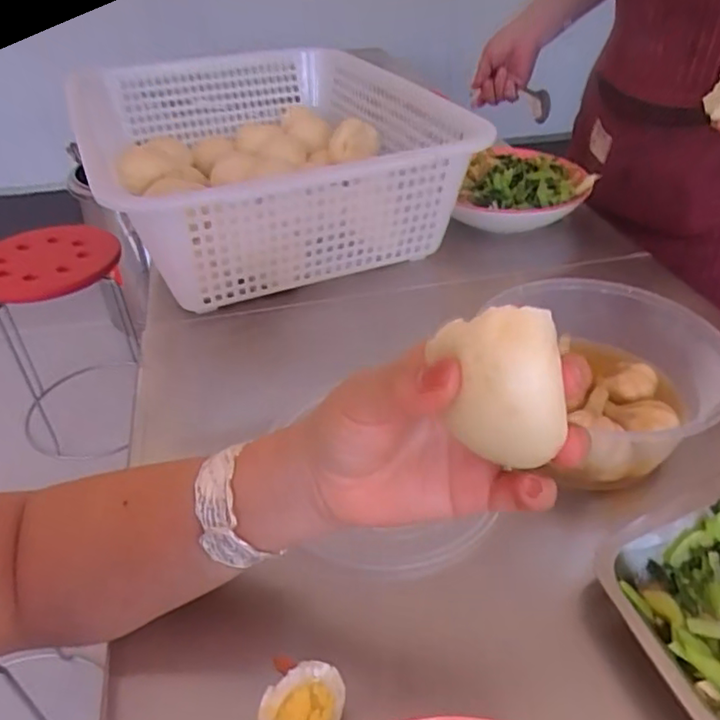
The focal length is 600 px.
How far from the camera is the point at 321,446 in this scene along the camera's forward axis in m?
0.258

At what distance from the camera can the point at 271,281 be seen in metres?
0.575

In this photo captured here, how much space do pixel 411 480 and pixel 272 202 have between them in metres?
0.325

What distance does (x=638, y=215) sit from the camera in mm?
810

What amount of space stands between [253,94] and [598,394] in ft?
2.309

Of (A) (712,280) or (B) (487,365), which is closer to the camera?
(B) (487,365)

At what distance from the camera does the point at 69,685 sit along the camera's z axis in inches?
39.19

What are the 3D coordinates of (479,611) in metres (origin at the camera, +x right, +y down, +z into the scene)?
(0.072, 0.152, 0.363)

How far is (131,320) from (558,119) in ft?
4.290

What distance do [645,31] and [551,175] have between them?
0.651 feet

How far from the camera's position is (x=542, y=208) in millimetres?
653

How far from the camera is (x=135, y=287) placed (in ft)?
5.795

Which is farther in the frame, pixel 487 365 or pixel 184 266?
pixel 184 266

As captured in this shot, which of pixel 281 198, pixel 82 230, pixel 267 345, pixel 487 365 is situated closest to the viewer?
pixel 487 365

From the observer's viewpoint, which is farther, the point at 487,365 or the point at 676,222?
the point at 676,222

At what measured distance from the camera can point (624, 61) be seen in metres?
0.753

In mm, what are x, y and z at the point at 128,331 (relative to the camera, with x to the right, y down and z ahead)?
(-695, -84, 1796)

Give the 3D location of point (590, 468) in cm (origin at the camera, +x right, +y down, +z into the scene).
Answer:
(14.5, 6.8, 37.8)

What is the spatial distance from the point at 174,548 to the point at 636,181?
0.742 m

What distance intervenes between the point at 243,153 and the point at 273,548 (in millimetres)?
594

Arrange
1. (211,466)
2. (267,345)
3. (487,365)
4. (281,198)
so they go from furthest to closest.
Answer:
(267,345) → (281,198) → (211,466) → (487,365)

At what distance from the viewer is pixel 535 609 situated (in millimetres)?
362

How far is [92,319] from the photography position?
1.859 m
